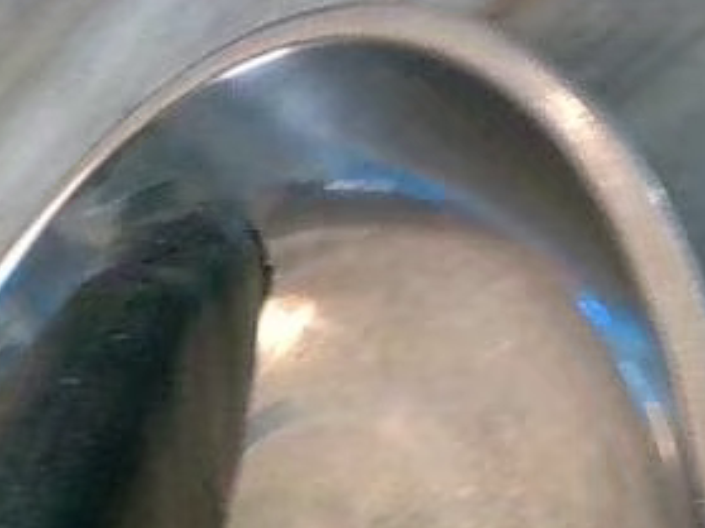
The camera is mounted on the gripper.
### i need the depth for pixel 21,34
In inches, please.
13.7 inches

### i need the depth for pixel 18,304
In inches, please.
7.7 inches

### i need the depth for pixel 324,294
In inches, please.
6.6 inches

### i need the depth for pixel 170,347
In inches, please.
3.0 inches

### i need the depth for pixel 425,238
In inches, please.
6.0 inches

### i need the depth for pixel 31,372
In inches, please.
2.8 inches

